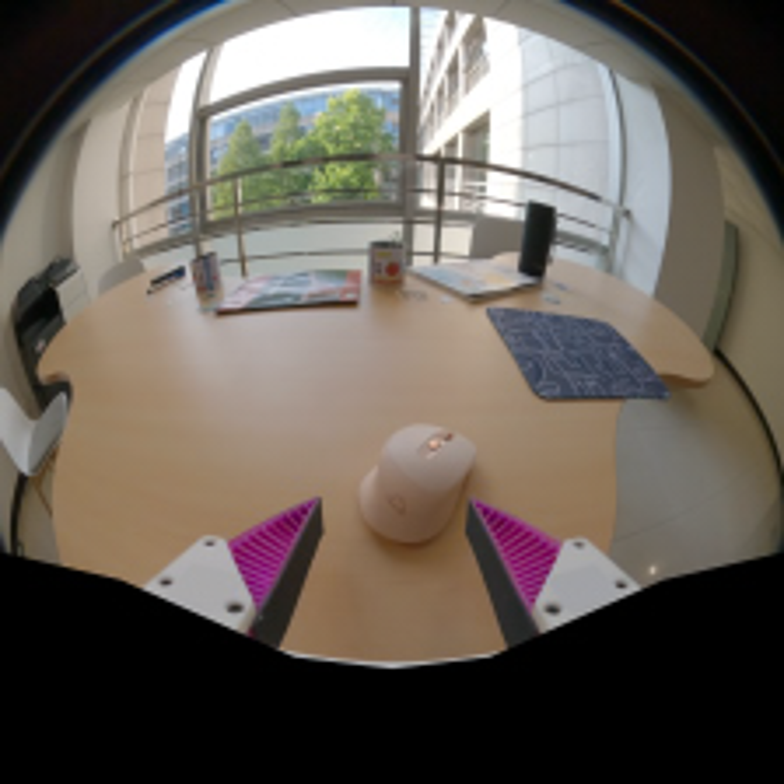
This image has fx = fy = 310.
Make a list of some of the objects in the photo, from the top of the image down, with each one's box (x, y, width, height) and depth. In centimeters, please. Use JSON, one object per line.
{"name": "black rectangular speaker", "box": [518, 203, 38, 73], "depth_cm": 62.4}
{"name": "white chair", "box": [469, 217, 56, 42], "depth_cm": 131.1}
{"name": "magazine", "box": [410, 259, 132, 42], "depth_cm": 62.8}
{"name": "magazine", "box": [217, 270, 143, 45], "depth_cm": 56.7}
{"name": "dark blue mouse pad", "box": [486, 308, 182, 91], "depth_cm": 40.4}
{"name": "beige computer mouse", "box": [360, 424, 116, 118], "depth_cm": 19.5}

